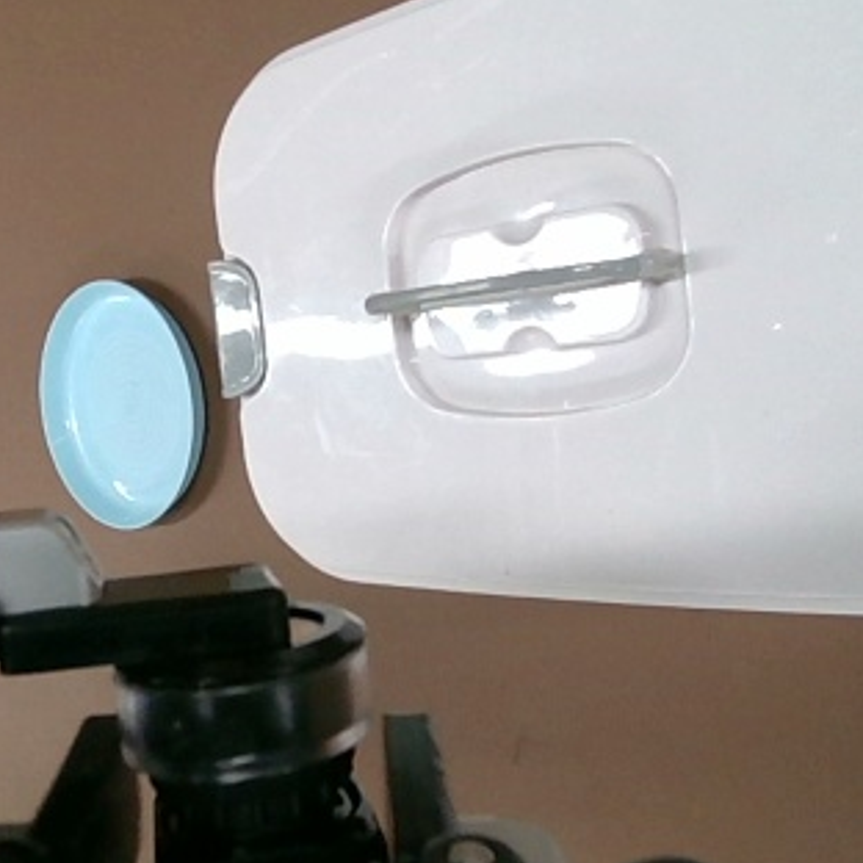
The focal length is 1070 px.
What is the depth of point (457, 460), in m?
0.43
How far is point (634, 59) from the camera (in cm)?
36.6
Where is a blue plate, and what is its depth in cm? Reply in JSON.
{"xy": [120, 396], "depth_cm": 80.7}
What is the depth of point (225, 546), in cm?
75.3
